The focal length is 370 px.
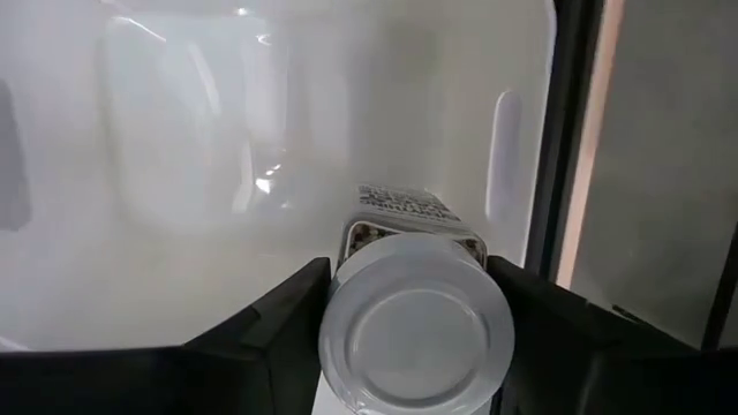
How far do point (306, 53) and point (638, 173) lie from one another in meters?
1.310

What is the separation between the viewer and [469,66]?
0.211m

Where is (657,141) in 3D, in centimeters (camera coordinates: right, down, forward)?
(88.5, -21.3, 115.9)

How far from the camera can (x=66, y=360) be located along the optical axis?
3.5 centimetres

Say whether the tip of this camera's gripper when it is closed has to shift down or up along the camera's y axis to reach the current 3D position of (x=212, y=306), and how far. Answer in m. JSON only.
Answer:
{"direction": "down", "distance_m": 0.040}

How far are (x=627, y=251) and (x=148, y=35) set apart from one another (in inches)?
56.99

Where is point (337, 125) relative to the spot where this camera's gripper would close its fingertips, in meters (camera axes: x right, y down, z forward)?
(-0.031, -0.065, 0.096)

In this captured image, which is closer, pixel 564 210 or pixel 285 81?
pixel 285 81

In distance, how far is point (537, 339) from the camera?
76mm

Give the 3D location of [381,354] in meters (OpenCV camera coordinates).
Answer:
(0.001, 0.034, 0.086)

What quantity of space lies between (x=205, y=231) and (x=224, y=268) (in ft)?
0.081

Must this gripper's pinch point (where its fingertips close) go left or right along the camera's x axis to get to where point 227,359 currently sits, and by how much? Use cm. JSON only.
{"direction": "left", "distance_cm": 2.9}

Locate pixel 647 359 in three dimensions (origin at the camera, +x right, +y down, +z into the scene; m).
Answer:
(0.037, 0.020, 0.050)

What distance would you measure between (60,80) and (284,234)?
13.5 centimetres

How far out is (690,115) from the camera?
115.3cm

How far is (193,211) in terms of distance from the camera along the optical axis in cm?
20.5

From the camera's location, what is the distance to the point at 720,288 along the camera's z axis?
1326 mm

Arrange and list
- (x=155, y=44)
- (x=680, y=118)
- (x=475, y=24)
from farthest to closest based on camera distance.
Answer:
(x=680, y=118)
(x=475, y=24)
(x=155, y=44)

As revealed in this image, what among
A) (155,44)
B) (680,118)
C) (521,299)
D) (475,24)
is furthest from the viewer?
(680,118)

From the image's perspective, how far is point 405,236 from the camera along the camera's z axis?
0.095 m

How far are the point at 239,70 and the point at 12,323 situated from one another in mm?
193

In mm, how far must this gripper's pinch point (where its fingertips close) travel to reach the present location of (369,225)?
18

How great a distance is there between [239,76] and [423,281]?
160 millimetres

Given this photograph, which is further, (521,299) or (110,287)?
(110,287)

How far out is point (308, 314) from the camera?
0.080 meters

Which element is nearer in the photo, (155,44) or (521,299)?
(521,299)

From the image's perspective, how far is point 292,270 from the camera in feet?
0.732
